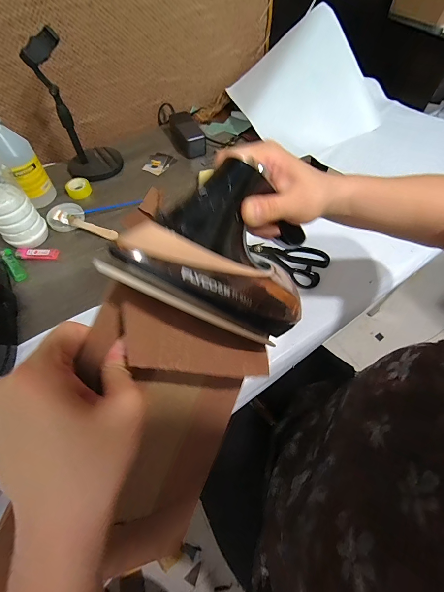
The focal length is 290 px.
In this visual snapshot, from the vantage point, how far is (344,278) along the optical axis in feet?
1.775

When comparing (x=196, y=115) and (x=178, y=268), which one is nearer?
(x=178, y=268)

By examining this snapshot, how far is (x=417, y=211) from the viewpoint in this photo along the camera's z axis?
1.064 ft

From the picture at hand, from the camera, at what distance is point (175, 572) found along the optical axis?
0.837 m

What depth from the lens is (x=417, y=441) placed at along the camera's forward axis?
21.8cm

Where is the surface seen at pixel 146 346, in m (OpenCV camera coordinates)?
(-0.052, 0.035, 0.202)

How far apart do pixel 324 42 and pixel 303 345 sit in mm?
767

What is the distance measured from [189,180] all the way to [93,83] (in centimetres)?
32.1

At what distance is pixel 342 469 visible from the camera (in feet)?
0.834

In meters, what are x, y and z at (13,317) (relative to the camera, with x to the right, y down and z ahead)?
(-0.346, 0.036, 0.485)

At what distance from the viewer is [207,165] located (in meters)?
0.717

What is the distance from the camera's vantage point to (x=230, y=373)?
0.840ft

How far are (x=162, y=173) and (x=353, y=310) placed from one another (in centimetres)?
52.6

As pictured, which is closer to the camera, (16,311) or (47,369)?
(47,369)

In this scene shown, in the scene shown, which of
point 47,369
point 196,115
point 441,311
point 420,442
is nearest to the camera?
point 47,369

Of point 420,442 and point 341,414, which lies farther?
point 341,414

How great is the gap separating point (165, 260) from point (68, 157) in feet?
2.486

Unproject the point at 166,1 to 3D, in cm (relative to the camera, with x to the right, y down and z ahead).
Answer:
(-12.3, -64.9, 64.3)

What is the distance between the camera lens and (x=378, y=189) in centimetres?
30.4

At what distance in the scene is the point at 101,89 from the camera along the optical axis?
70.2 centimetres

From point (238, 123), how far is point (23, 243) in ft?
2.031

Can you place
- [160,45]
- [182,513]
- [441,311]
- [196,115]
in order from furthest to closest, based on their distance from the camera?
[441,311], [196,115], [160,45], [182,513]

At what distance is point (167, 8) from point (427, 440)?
910 mm
